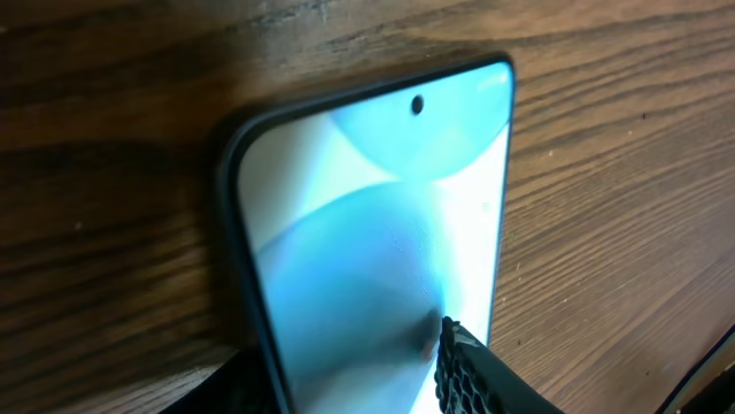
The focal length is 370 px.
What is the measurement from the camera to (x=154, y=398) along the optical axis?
8.5cm

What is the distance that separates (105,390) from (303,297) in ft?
0.152

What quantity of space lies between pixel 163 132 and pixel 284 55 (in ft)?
0.085

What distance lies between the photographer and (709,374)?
1.135 ft

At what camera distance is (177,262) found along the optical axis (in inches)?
2.97

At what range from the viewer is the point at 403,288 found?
0.096 m

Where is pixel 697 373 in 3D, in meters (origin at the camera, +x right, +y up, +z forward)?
(0.290, -0.146, 0.326)

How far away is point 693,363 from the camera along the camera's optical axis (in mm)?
307

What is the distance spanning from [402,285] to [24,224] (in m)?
0.076

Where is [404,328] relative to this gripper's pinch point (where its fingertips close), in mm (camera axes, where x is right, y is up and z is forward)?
(11, 1, 6)

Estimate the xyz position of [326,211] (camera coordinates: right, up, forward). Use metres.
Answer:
(-0.009, -0.001, 0.078)

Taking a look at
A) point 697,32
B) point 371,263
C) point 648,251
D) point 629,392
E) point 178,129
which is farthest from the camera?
point 629,392

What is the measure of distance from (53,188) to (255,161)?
0.107ft

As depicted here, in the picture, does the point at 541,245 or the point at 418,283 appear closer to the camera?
the point at 418,283

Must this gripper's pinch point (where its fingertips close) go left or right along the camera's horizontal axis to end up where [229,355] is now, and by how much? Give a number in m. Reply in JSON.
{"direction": "left", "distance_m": 0.033}

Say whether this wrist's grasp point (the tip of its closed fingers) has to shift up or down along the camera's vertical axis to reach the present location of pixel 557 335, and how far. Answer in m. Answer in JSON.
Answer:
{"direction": "down", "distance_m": 0.025}

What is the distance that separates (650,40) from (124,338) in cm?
16.7

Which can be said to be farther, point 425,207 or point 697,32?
point 697,32

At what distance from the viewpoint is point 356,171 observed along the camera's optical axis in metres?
0.078

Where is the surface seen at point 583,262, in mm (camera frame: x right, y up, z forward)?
(89, -23, 154)

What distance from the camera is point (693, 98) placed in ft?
0.471

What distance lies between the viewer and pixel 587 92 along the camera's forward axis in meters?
0.113

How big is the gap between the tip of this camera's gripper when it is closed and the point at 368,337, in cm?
0.1

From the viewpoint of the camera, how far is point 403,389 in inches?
4.31

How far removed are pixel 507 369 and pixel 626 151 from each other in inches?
4.33

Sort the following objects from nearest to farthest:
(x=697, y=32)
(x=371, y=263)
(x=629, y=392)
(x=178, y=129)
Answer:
(x=178, y=129) < (x=371, y=263) < (x=697, y=32) < (x=629, y=392)

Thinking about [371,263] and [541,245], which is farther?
[541,245]
